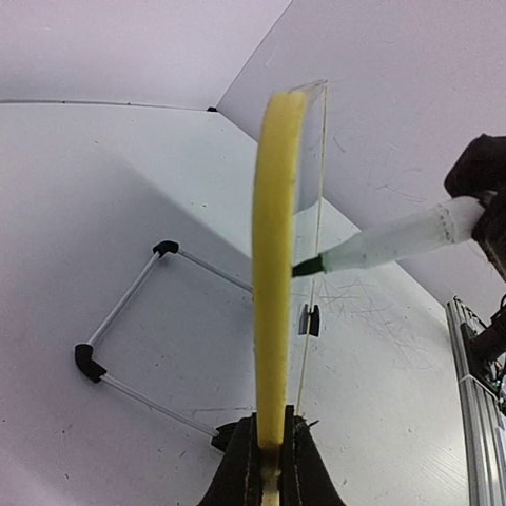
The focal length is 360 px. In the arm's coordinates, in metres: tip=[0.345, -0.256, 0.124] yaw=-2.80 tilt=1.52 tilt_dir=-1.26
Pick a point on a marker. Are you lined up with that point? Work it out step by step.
Marker: at (400, 237)
Where the gripper would land if lowered straight down: (275, 428)
Gap right in the image ≈ -0.010 m, ignoring height (the point only appears right of the landing spot because of the viewpoint)
Gap up in the image ≈ 0.007 m
Image right, in the arm's axes = (cos(yaw), sin(yaw)) = (cos(-2.80), sin(-2.80)) = (-0.942, -0.335)
Image up, in the arm's axes = (-sin(yaw), cos(yaw)) = (0.335, -0.942)
Move = gap right × image right + gap up × image up = -0.010 × (-0.942, -0.335) + 0.007 × (0.335, -0.942) = (0.012, -0.003) m
New position = tip + move = (0.345, -0.256) + (0.012, -0.003) = (0.357, -0.259) m
Length of the move = √(0.012² + (-0.003)²) = 0.012 m
Lined up (within 0.02 m)? 0.012 < 0.02, so yes
